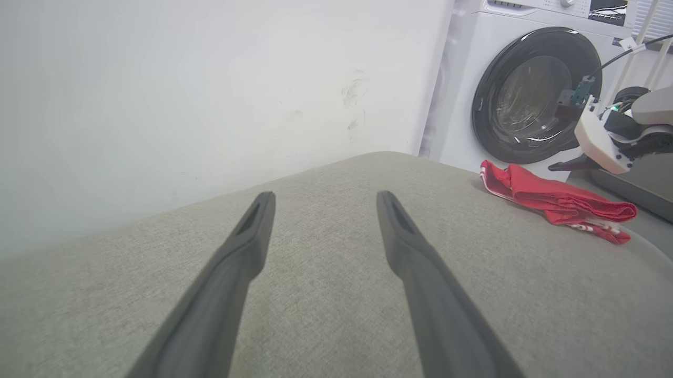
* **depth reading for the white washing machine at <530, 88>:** 37.9 inches.
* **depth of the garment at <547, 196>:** 13.1 inches.
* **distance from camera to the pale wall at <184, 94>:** 15.9 inches.
